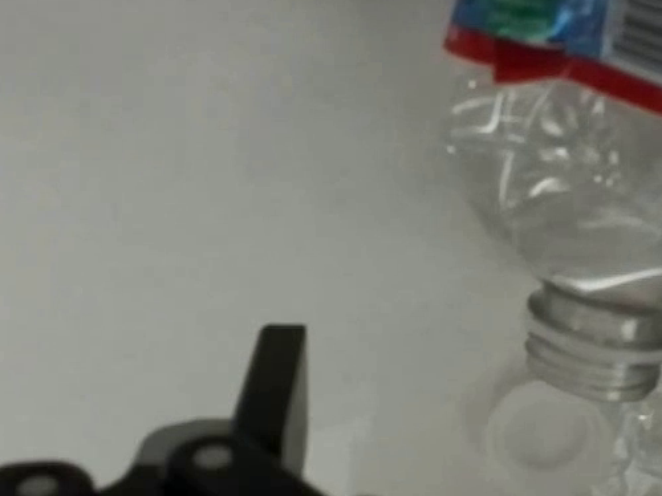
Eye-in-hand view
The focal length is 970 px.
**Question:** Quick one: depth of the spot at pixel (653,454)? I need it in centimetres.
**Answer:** 22.2 cm

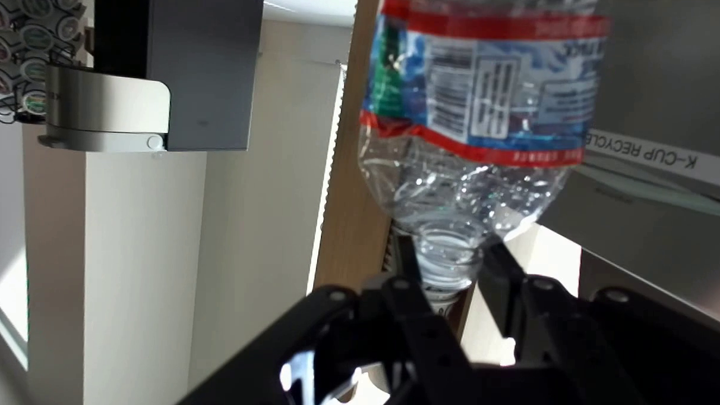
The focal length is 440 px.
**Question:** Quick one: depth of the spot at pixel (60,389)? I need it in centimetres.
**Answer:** 214.1 cm

